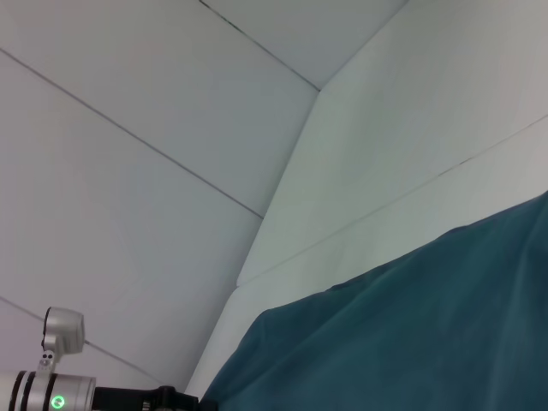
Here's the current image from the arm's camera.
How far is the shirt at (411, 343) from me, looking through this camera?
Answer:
42.0 cm
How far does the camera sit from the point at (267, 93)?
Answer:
126.3 cm
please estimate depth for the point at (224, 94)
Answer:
120.4 cm
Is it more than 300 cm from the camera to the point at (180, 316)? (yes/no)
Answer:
No
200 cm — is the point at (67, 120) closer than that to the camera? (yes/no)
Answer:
Yes
